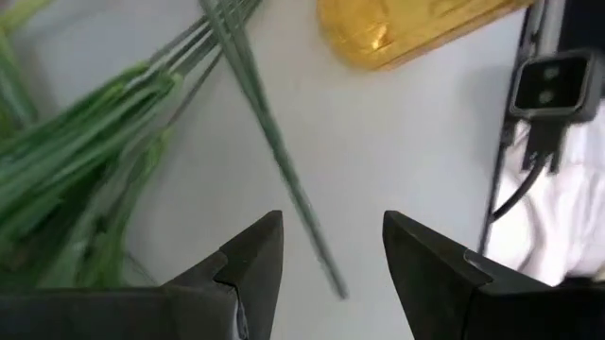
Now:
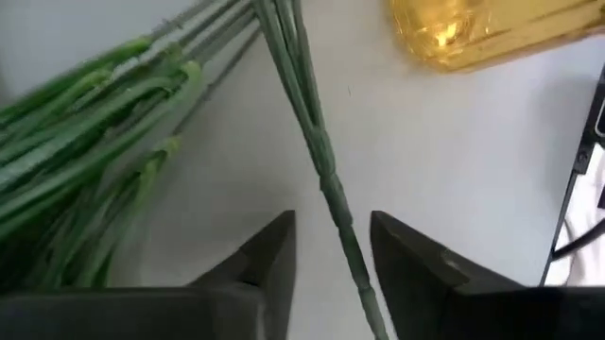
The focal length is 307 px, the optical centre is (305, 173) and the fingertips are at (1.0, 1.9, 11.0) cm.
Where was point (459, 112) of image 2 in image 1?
[392, 101]
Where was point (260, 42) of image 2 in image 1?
[223, 60]
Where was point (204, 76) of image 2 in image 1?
[186, 84]
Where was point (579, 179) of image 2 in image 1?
[507, 151]
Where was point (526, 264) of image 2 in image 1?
[469, 227]
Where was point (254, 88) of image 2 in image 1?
[222, 93]
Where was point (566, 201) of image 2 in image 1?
[499, 171]
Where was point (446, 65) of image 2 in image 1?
[374, 62]
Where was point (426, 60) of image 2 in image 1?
[358, 60]
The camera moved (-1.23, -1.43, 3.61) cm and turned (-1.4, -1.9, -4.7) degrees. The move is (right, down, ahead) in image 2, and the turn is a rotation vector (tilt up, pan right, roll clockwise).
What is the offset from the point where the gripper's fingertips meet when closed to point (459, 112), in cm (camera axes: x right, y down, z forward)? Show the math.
Same point in image 1: (392, 101)
Lens distortion: small
Corrected for the turn = (392, 101) rotated by (1.4, 1.9, 4.7) degrees = (410, 100)
Disparity in x = 410 − 459 = -49 px
Pixels from centre = 410 − 305 = 105 px
Depth = (focal length × move right − pixels from centre × move ahead) / disparity = (307 × (-1.23) − 105 × 3.61) / (-49) = (-377.61 − 379.05) / (-49) = -756.66 / (-49) = 15.4 cm
Right of the camera = (x − centre x) × depth / focal length = (459 − 305) × 15.4 / 307 = 7.7 cm
Down from the camera = (y − centre y) × depth / focal length = (112 − 173) × 15.4 / 307 = -3.1 cm
From the fingertips = (right, down, depth) − fingertips = (7.7, -3.1, 15.4) − (1.0, 1.9, 11.0) = (6.7, -5.0, 4.4) cm
Would closing now pinch that exact spot? no
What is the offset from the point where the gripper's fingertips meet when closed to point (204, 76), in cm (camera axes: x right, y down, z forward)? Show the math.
Same point in image 1: (186, 84)
Lens distortion: small
Corrected for the turn = (186, 84) rotated by (1.4, 1.9, 4.7) degrees = (205, 68)
Disparity in y = 68 − 76 = -8 px, too small to triangulate
Depth by eye ≈ 9.8 cm
Right of the camera = (x − centre x) × depth / focal length = (204 − 305) × 9.8 / 307 = -3.2 cm
Down from the camera = (y − centre y) × depth / focal length = (76 − 173) × 9.8 / 307 = -3.1 cm
From the fingertips = (right, down, depth) − fingertips = (-3.2, -3.1, 9.8) − (1.0, 1.9, 11.0) = (-4.2, -5.0, -1.2) cm
Would closing now pinch that exact spot? no
